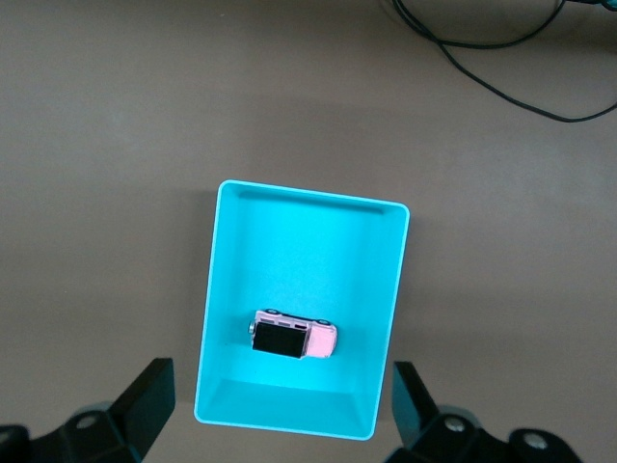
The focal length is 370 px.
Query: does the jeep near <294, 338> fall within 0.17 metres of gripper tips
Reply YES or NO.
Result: NO
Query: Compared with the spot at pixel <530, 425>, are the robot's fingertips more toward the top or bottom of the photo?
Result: The robot's fingertips are closer to the top edge than the spot at pixel <530, 425>.
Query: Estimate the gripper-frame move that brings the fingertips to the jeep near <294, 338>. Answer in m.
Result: Using the gripper's own axes, the move from the fingertips to the jeep near <294, 338> is 0.009 metres to the left, 0.130 metres down and 0.350 metres forward.
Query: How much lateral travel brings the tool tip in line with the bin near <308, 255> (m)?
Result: Roughly 0.012 metres to the right for the bin near <308, 255>.
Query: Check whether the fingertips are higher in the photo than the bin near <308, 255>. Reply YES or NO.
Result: NO.
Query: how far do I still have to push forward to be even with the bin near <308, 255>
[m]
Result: 0.401 metres or so.
